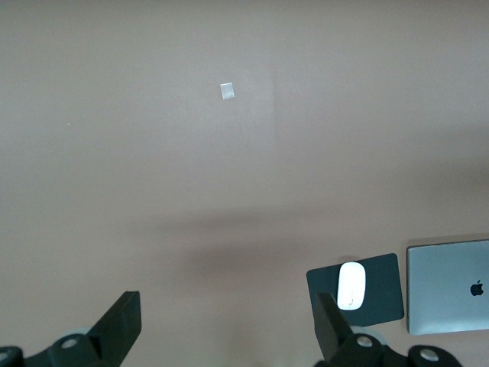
how wide is the mouse, more than 4.1 centimeters? -> Yes.
What depth does the camera see the mouse at in centimetres? Digits only. -> 64.7
Along the viewing direction, how far away is the laptop in centimetres? Digits only. -> 66.6
Could you tell me how long the mouse is in the real world in centimetres? Digits only. -> 11.0
